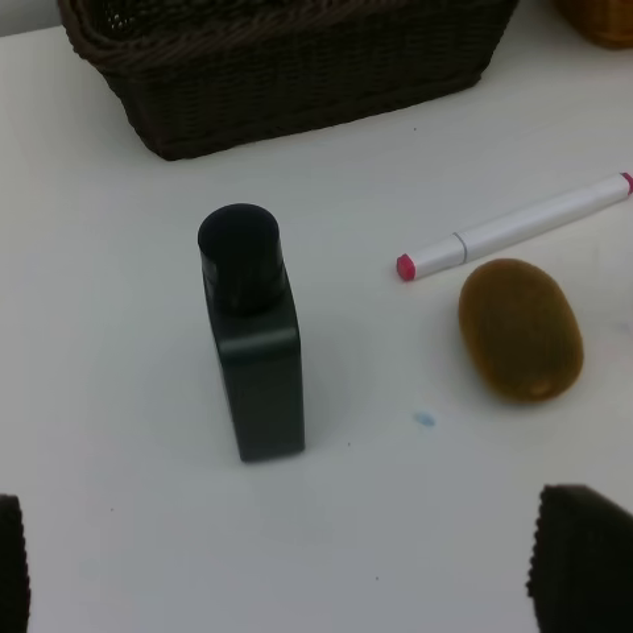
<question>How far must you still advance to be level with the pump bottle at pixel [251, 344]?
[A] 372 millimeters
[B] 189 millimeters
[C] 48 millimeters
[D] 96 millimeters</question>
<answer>B</answer>
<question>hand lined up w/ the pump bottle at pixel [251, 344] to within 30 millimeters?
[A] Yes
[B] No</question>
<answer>B</answer>
